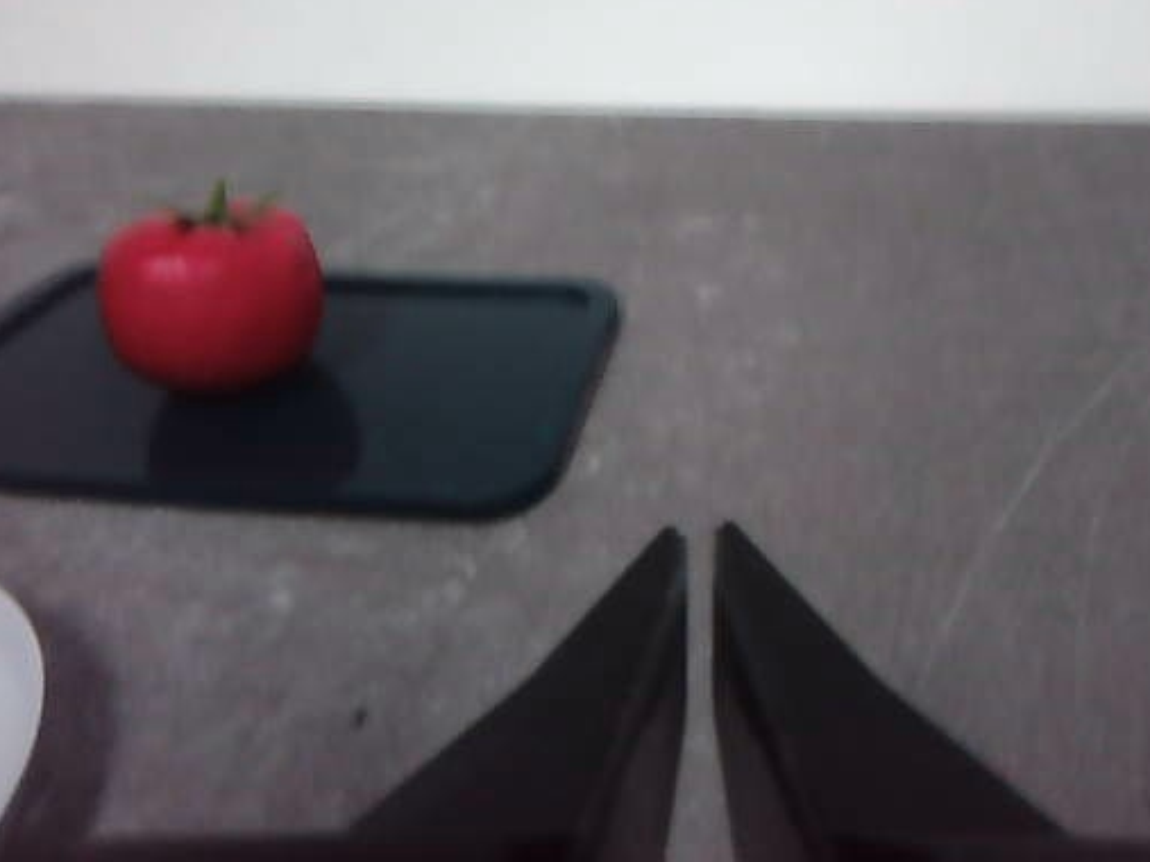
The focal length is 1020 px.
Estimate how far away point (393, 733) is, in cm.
26.2
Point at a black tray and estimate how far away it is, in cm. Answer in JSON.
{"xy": [441, 395], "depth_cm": 39.2}
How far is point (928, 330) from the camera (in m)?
0.44
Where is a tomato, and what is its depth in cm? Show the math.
Pixel: (209, 296)
Edge pixels: (176, 214), (252, 383)
Apparent size = √((252 - 176)² + (383 - 214)²) = 185 px
Real size ≈ 6.7 cm
Depth = focal length · real size / apparent size = 1020 · 6.7 / 185 = 36.9 cm
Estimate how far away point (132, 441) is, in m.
0.37
